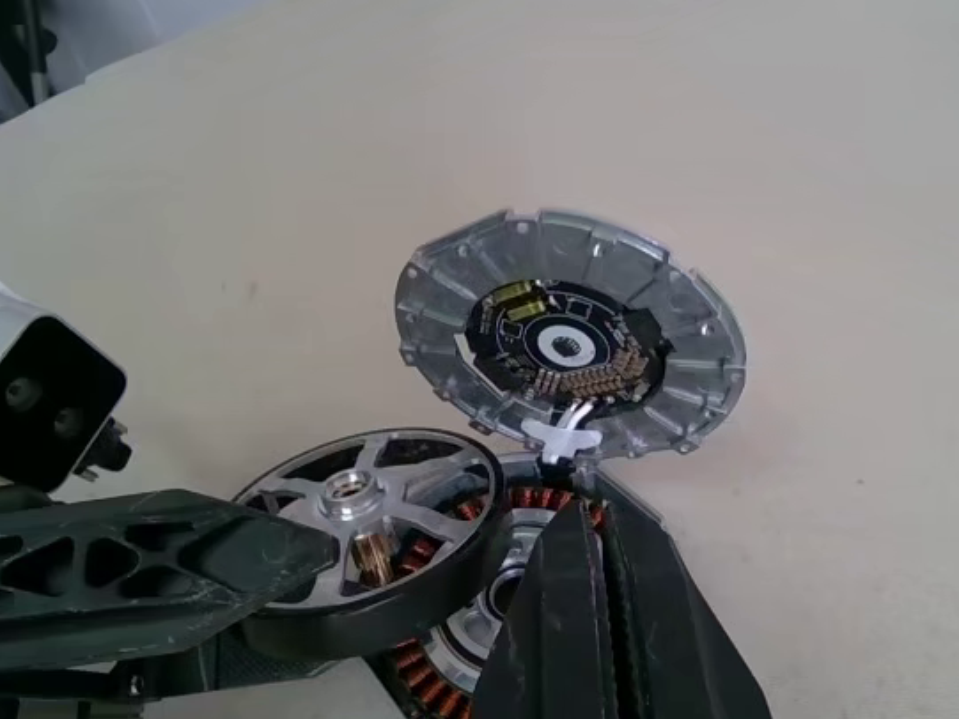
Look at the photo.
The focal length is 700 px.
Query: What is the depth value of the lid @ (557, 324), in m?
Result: 0.164
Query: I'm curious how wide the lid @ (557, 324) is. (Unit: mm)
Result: 84
